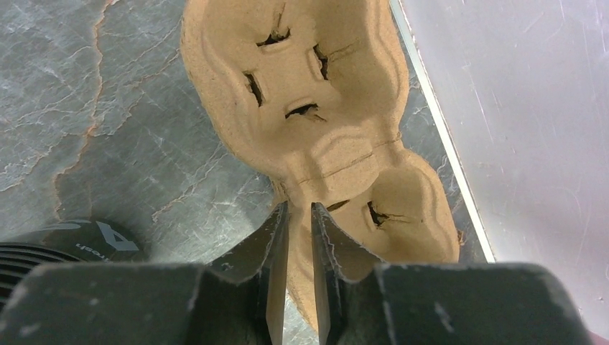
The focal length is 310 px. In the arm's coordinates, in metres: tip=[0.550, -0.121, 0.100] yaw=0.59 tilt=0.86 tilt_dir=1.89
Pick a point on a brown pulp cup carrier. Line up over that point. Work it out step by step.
Brown pulp cup carrier: at (296, 70)
Going straight down, the gripper lands at: (266, 188)
Gap right in the image ≈ 0.011 m
Gap up in the image ≈ 0.076 m
Image right, in the arm's axes = (cos(yaw), sin(yaw)) = (cos(0.59), sin(0.59)) = (0.831, 0.556)
Image up, in the arm's axes = (-sin(yaw), cos(yaw)) = (-0.556, 0.831)
Move = gap right * image right + gap up * image up = 0.011 * (0.831, 0.556) + 0.076 * (-0.556, 0.831) = (-0.033, 0.069) m
Target = tip + move = (0.550, -0.121) + (-0.033, 0.069) = (0.517, -0.052) m
Length of the move = sqrt((-0.033)^2 + 0.069^2) = 0.076 m
Lined up already (within 0.02 m)? 0.076 >= 0.02, so no
